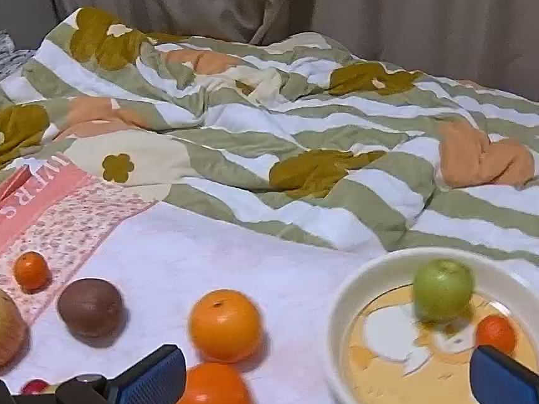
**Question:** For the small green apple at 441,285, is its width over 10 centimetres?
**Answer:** No

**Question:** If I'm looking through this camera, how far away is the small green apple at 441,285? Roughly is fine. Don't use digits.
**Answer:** Thirty-six centimetres

